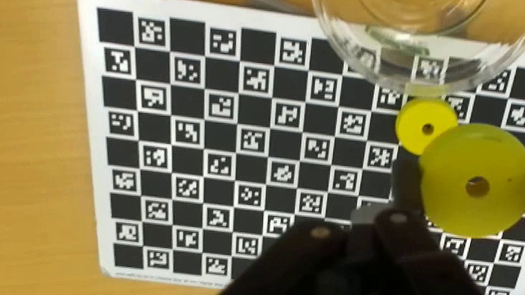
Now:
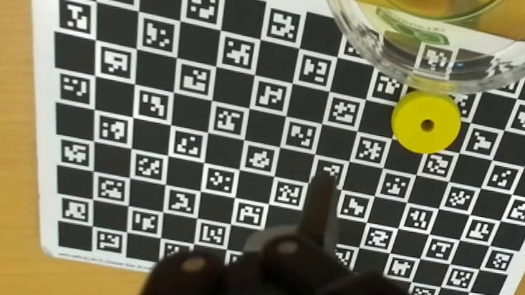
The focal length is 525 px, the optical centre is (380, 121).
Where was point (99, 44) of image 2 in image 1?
[139, 83]
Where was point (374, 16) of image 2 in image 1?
[365, 35]
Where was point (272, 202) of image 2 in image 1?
[297, 212]
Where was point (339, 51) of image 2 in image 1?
[344, 70]
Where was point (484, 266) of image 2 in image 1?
[498, 260]
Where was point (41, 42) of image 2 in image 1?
[91, 86]
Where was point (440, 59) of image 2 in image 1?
[433, 68]
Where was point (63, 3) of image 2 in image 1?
[107, 50]
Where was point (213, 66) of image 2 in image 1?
[236, 93]
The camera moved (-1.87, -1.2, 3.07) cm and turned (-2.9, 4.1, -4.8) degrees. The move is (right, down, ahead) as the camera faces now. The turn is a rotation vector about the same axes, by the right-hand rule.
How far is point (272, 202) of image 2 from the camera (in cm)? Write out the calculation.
Same point in image 1: (297, 212)
Lens distortion: small
With the camera's turn undone = (297, 212) rotated by (2.9, -4.1, 4.8) degrees = (252, 177)
Shift in y = 177 - 202 = -25 px
Pixels from centre = 177 - 121 = 56 px
Depth = (focal length * move down - pixels from centre * move ahead) / shift = (525 * (-1.2) - 56 * 3.07) / (-25) = (-630 - 171.92) / (-25) = -801.92 / (-25) = 32.1 cm
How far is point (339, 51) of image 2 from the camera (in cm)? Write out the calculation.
Same point in image 1: (344, 70)
Lens distortion: small
With the camera's turn undone = (344, 70) rotated by (2.9, -4.1, 4.8) degrees = (311, 38)
Shift in x = 311 - 339 = -28 px
Pixels from centre = 311 - 380 = -69 px
Depth = (focal length * move right - pixels from centre * move ahead) / shift = (525 * (-1.87) - (-69) * 3.07) / (-28) = (-981.75 - (-211.83)) / (-28) = -769.92 / (-28) = 27.5 cm
